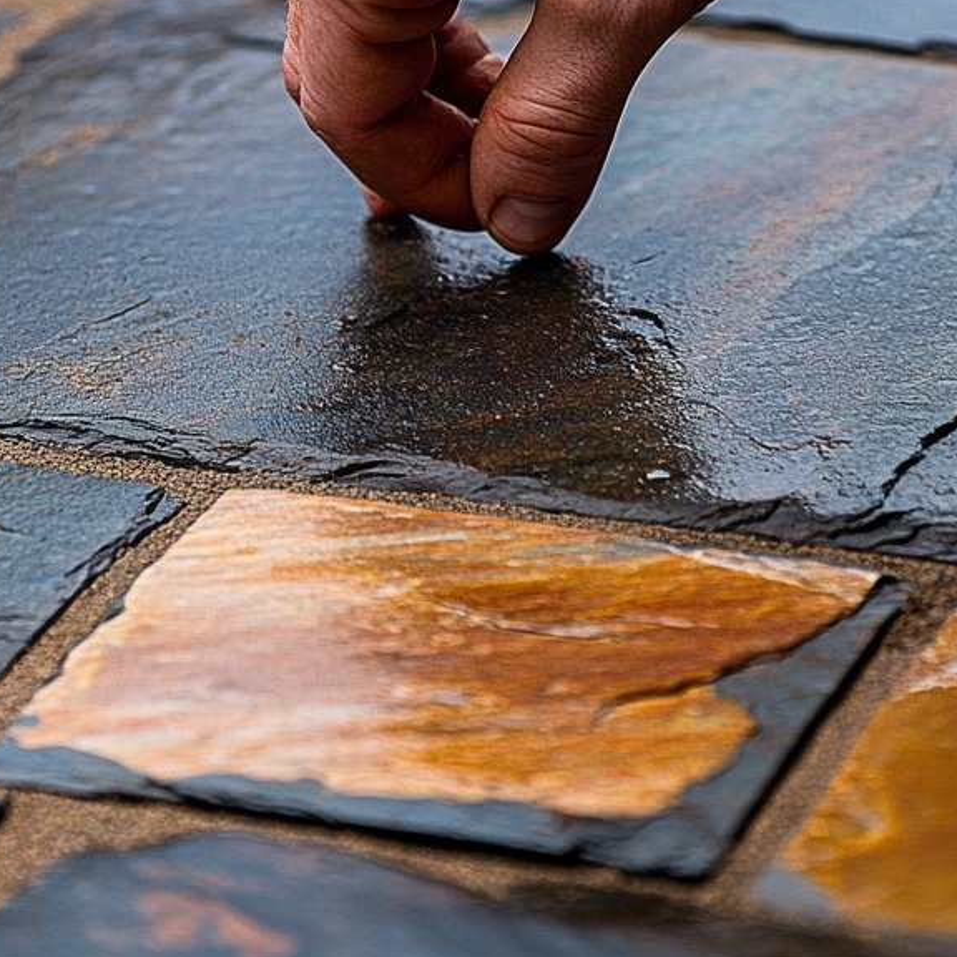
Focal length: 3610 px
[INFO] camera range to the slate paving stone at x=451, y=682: 23.4 inches
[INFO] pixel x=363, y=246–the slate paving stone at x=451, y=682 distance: 6.4 inches
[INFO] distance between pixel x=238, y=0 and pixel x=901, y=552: 11.5 inches
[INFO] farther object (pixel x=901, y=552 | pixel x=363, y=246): pixel x=363, y=246
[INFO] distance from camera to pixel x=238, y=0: 34.1 inches
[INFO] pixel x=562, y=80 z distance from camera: 25.9 inches
